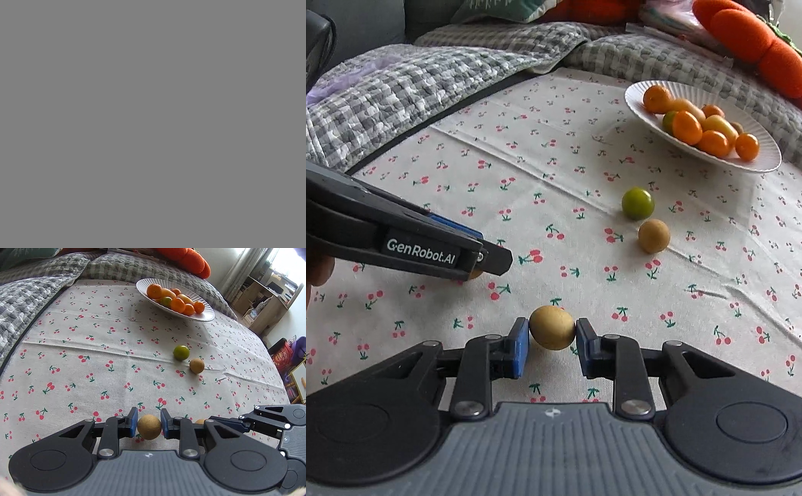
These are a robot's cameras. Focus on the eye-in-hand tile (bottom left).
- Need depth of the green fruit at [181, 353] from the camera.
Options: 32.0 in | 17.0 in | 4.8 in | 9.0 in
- 9.0 in
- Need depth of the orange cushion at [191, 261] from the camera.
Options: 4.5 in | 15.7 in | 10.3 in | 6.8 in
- 15.7 in
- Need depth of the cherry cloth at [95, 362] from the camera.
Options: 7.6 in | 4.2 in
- 7.6 in
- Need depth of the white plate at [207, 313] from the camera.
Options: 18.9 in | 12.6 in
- 12.6 in
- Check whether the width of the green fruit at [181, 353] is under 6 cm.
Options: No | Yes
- Yes
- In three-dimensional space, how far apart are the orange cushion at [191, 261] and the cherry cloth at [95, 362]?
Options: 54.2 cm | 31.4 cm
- 54.2 cm
